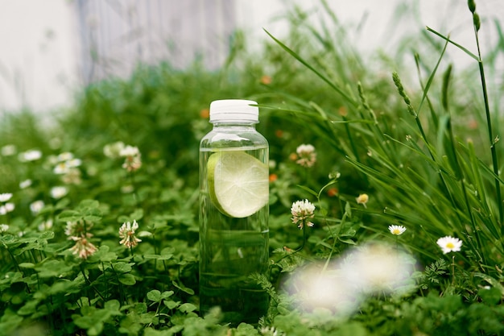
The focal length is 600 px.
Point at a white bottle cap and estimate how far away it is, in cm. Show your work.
Pixel: (234, 110)
Endpoints: (210, 110), (258, 111)
Apparent size = sqrt((258 - 210)**2 + (111 - 110)**2) = 48 px
Actual size ~ 3.7 cm
Distance from the camera = focal length * actual size / apparent size = 600 * 3.7 / 48 = 46.2 cm
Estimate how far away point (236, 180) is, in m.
0.467
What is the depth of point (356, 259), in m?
0.468
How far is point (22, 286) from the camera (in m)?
0.454
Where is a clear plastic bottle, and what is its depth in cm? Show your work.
Pixel: (233, 212)
Endpoints: (233, 99), (233, 323)
Apparent size = 323 - 99 = 224 px
Actual size ~ 17.9 cm
Distance from the camera = focal length * actual size / apparent size = 600 * 17.9 / 224 = 47.9 cm
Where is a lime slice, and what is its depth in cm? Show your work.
Pixel: (237, 183)
Endpoints: (218, 151), (254, 213)
Apparent size = sqrt((254 - 218)**2 + (213 - 151)**2) = 72 px
Actual size ~ 5.6 cm
Distance from the camera = focal length * actual size / apparent size = 600 * 5.6 / 72 = 46.7 cm
